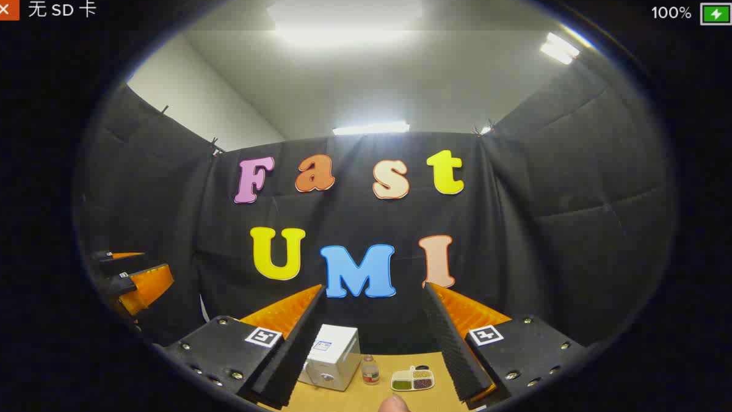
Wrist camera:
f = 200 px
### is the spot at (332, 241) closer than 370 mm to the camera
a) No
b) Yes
a

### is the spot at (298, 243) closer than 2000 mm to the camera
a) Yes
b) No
a

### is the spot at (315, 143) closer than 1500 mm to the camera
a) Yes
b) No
a

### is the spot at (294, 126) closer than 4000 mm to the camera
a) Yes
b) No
a

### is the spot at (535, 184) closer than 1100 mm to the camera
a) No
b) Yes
b

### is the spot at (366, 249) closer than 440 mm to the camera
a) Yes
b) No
b

